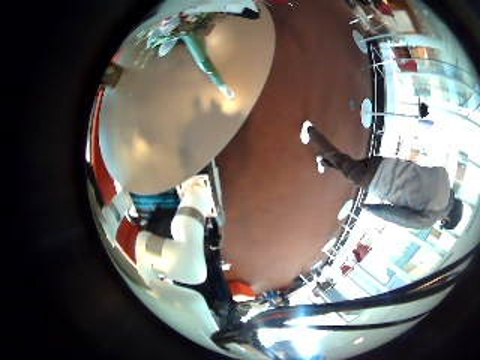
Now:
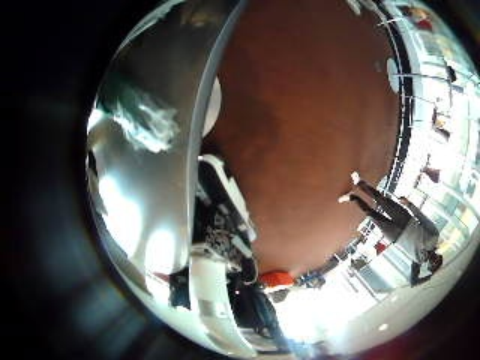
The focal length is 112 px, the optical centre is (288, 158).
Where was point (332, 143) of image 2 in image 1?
[302, 160]
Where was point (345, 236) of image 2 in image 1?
[311, 256]
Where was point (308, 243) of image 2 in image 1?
[272, 254]
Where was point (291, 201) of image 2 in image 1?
[261, 204]
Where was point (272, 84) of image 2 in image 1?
[265, 107]
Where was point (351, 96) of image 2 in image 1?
[324, 127]
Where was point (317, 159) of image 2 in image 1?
[288, 171]
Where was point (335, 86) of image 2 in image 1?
[312, 117]
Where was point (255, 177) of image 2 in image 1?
[235, 174]
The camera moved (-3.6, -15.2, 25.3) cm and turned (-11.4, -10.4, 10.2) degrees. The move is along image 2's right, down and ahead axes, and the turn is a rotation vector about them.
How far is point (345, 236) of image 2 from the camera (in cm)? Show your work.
Same point in image 1: (311, 256)
Lens distortion: too large to triangulate
Depth: about 244.8 cm
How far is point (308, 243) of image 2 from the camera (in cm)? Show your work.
Same point in image 1: (272, 254)
Lens distortion: too large to triangulate
Depth: about 179.1 cm
